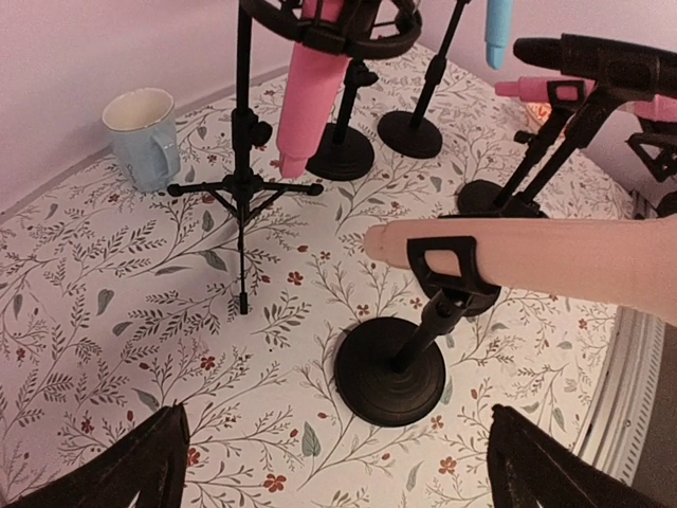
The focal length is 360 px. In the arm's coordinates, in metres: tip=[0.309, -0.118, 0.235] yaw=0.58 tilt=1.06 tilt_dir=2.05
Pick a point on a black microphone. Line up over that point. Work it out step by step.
Black microphone: pixel (621, 66)
Going straight down, the gripper lands at: (288, 454)
Error right in the picture ≈ 0.177 m
Error up in the picture ≈ 0.182 m
Picture right, in the arm's axes = (cos(yaw), sin(yaw)) = (cos(0.58), sin(0.58)) = (0.836, 0.548)
Picture up, in the arm's axes = (-sin(yaw), cos(yaw)) = (-0.548, 0.836)
Move = error right · picture right + error up · picture up = 0.177 · (0.836, 0.548) + 0.182 · (-0.548, 0.836) = (0.048, 0.249) m
New position = tip + move = (0.309, -0.118) + (0.048, 0.249) = (0.357, 0.131) m
Length of the move = √(0.048² + 0.249²) = 0.254 m
Lined up before moving (within 0.02 m)? 0.254 ≥ 0.02, so no
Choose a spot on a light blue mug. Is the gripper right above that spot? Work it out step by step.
Light blue mug: pixel (146, 158)
Going straight down, the gripper lands at: (288, 454)
Error right in the picture ≈ -0.181 m
Error up in the picture ≈ 0.267 m
Picture right, in the arm's axes = (cos(yaw), sin(yaw)) = (cos(0.58), sin(0.58)) = (0.836, 0.548)
Picture up, in the arm's axes = (-sin(yaw), cos(yaw)) = (-0.548, 0.836)
Move = error right · picture right + error up · picture up = -0.181 · (0.836, 0.548) + 0.267 · (-0.548, 0.836) = (-0.298, 0.124) m
New position = tip + move = (0.309, -0.118) + (-0.298, 0.124) = (0.011, 0.006) m
Length of the move = √((-0.298)² + 0.124²) = 0.323 m
Lined up (within 0.02 m)? 0.323 ≥ 0.02, so no
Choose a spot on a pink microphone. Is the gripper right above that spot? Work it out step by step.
Pink microphone: pixel (315, 73)
Going straight down, the gripper lands at: (288, 454)
Error right in the picture ≈ -0.013 m, after correcting for the viewing angle (in raw pixels, the point is right of the landing spot)
Error up in the picture ≈ 0.179 m
Picture right, in the arm's axes = (cos(yaw), sin(yaw)) = (cos(0.58), sin(0.58)) = (0.836, 0.548)
Picture up, in the arm's axes = (-sin(yaw), cos(yaw)) = (-0.548, 0.836)
Move = error right · picture right + error up · picture up = -0.013 · (0.836, 0.548) + 0.179 · (-0.548, 0.836) = (-0.109, 0.143) m
New position = tip + move = (0.309, -0.118) + (-0.109, 0.143) = (0.200, 0.025) m
Length of the move = √((-0.109)² + 0.143²) = 0.180 m
Lined up (within 0.02 m)? 0.180 ≥ 0.02, so no
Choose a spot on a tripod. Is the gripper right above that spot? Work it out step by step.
Tripod: pixel (243, 184)
Going straight down, the gripper lands at: (288, 454)
Error right in the picture ≈ -0.064 m
Error up in the picture ≈ 0.233 m
Picture right, in the arm's axes = (cos(yaw), sin(yaw)) = (cos(0.58), sin(0.58)) = (0.836, 0.548)
Picture up, in the arm's axes = (-sin(yaw), cos(yaw)) = (-0.548, 0.836)
Move = error right · picture right + error up · picture up = -0.064 · (0.836, 0.548) + 0.233 · (-0.548, 0.836) = (-0.181, 0.160) m
New position = tip + move = (0.309, -0.118) + (-0.181, 0.160) = (0.128, 0.042) m
Length of the move = √((-0.181)² + 0.160²) = 0.242 m
Lined up (within 0.02 m)? 0.242 ≥ 0.02, so no
